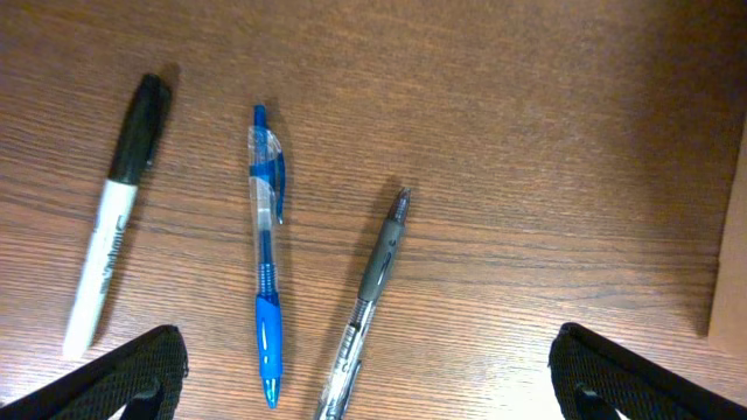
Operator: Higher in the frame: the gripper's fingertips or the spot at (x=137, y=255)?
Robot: The spot at (x=137, y=255).
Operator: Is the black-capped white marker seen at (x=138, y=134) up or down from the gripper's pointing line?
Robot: Up.
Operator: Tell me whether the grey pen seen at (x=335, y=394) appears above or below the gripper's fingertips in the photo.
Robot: Below.
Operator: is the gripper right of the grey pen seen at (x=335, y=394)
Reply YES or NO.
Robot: YES.
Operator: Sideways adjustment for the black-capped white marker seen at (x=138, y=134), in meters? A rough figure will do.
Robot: 0.10 m to the left.
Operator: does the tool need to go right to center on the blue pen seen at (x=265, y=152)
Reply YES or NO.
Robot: NO.
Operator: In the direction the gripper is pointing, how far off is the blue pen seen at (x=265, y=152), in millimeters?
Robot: 97 mm.
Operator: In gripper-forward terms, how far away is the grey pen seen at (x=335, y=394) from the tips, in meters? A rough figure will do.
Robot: 0.05 m.
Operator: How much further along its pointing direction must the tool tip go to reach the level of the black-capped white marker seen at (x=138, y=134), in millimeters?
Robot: 92 mm.
